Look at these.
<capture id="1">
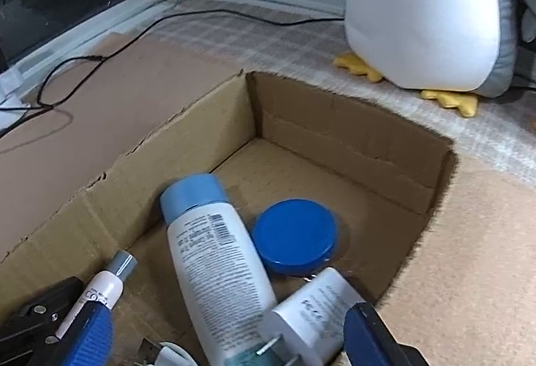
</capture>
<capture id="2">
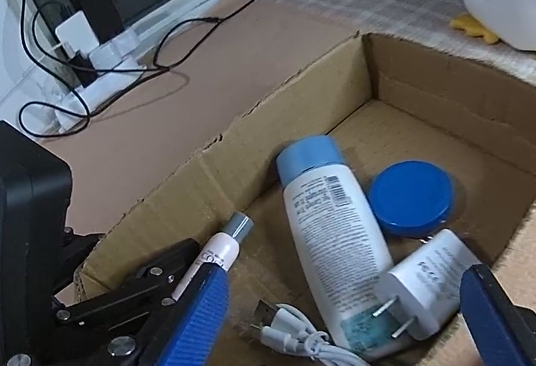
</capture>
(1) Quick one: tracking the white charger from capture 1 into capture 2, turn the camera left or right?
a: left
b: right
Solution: b
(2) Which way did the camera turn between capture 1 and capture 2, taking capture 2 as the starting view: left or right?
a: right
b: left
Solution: a
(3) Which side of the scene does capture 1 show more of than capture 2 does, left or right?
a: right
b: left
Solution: a
